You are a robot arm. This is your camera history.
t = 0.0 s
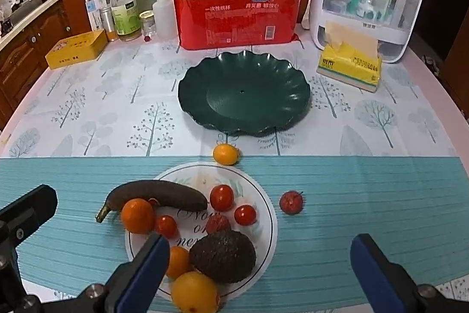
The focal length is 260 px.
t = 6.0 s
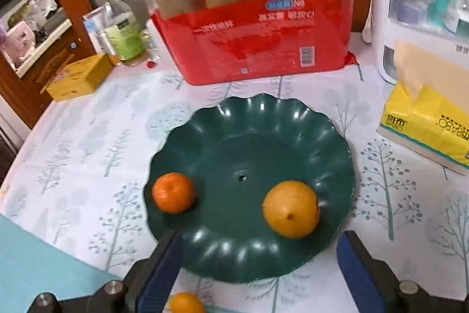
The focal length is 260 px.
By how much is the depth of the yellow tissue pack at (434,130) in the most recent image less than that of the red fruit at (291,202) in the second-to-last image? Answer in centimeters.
7.9 cm

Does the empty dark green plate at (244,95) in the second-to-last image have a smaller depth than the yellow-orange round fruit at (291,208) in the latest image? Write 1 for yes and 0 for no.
0

